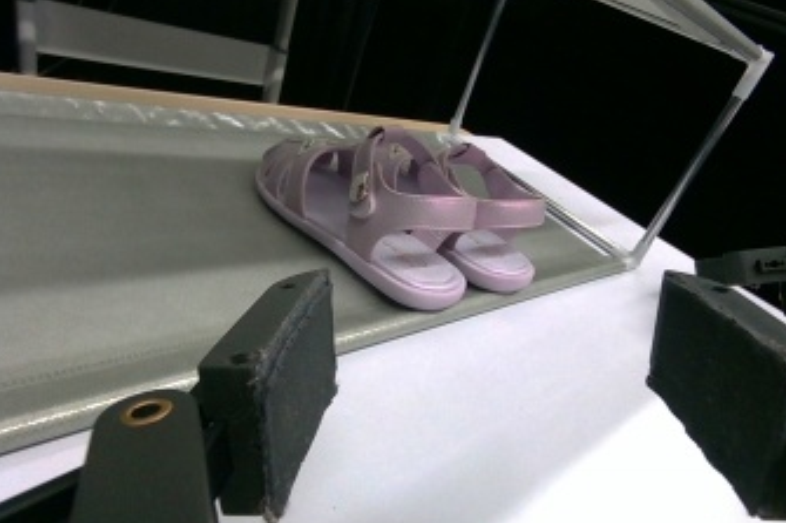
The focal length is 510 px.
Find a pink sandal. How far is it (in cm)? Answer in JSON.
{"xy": [334, 186], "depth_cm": 33.8}
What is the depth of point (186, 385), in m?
0.184
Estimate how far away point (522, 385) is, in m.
0.268
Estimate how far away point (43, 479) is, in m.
0.149
